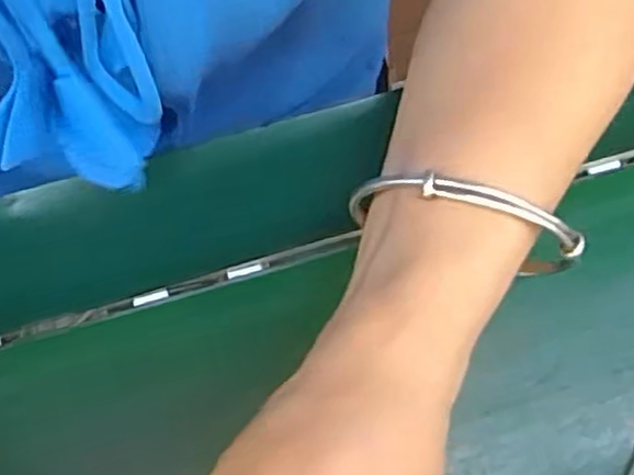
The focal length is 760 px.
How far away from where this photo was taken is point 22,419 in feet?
1.03

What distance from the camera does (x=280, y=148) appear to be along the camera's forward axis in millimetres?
292

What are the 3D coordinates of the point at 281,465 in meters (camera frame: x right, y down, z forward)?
(-0.007, 0.046, 0.156)

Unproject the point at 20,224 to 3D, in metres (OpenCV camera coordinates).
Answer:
(-0.108, -0.005, 0.285)

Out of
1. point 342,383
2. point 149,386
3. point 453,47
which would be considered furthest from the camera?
point 149,386

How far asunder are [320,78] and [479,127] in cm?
22.0

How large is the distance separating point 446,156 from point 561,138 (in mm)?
33

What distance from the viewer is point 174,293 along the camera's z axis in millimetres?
280

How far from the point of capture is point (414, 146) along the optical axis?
0.24 meters

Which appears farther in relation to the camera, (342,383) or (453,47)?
(453,47)

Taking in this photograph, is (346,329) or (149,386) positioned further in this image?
(149,386)

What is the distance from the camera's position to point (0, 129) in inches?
9.57

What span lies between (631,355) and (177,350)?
0.18m

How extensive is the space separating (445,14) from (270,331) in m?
0.15

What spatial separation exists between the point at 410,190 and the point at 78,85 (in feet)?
0.35

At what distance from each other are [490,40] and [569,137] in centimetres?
4.3

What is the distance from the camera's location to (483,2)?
244 millimetres

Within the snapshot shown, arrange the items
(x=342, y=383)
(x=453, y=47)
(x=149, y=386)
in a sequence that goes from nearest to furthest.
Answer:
(x=342, y=383) < (x=453, y=47) < (x=149, y=386)

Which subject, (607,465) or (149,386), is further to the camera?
(149,386)

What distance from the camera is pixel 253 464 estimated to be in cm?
16.1

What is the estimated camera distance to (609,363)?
265mm

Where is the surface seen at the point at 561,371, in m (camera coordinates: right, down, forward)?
(0.086, 0.047, 0.265)

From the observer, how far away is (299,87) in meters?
0.42
